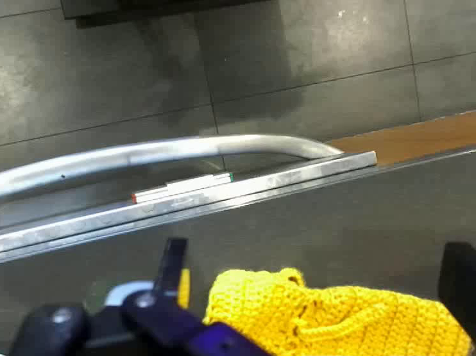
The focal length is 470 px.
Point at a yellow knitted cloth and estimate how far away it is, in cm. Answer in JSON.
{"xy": [364, 340], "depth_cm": 43.8}
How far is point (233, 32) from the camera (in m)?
1.26
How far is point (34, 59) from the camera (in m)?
1.17
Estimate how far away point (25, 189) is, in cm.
47.4
